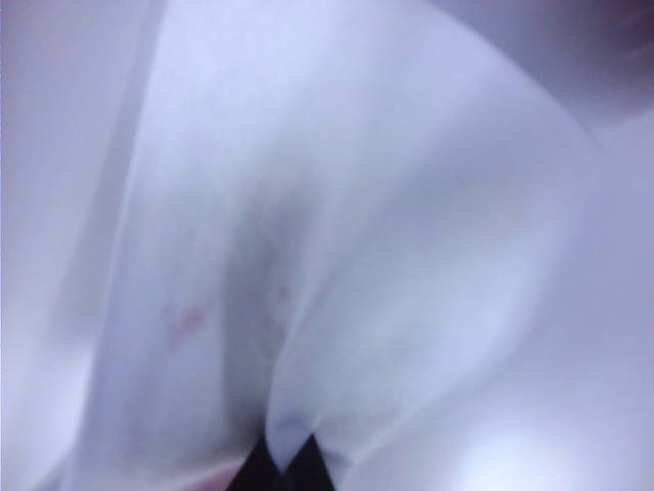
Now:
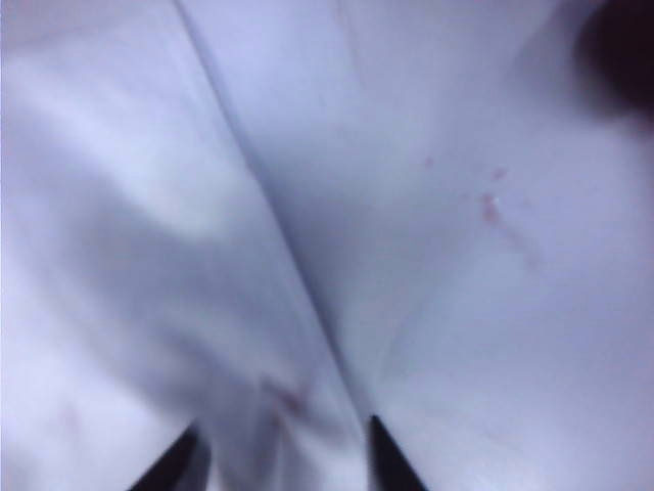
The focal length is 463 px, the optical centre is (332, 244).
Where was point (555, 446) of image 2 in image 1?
out of view
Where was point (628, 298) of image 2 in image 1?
out of view
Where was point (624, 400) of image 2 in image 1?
out of view
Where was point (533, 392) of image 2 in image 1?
out of view
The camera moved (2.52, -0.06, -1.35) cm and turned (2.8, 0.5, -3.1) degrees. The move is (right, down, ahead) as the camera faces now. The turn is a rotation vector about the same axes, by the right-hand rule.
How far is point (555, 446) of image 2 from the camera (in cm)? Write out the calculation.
Same point in image 1: out of view, so can't triangulate
Depth ≈ 12.2 cm
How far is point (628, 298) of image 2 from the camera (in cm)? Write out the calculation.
Same point in image 1: out of view, so can't triangulate
Depth ≈ 11.2 cm
